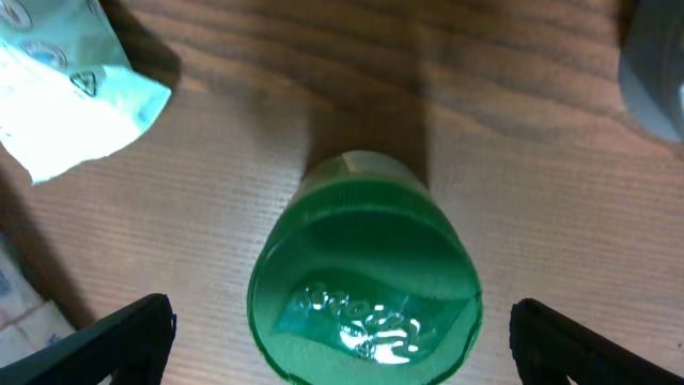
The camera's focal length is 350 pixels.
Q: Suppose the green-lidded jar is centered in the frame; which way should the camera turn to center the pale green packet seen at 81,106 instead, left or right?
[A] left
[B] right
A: [A]
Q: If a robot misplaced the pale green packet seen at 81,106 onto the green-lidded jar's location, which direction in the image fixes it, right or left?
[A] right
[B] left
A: [B]
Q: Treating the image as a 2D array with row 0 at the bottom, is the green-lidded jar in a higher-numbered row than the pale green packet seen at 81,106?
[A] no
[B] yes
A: [A]
